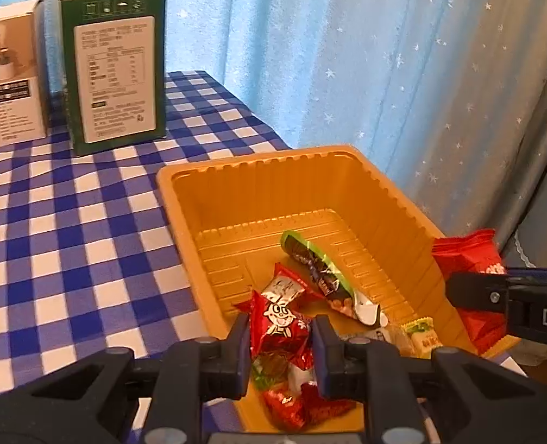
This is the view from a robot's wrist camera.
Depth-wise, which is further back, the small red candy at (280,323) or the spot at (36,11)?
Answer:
The spot at (36,11)
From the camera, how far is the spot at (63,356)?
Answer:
27 centimeters
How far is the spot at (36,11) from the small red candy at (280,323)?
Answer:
49 centimeters
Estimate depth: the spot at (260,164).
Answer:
39 centimeters
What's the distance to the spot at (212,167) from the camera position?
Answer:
37 centimeters
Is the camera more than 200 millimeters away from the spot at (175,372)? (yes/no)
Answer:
No
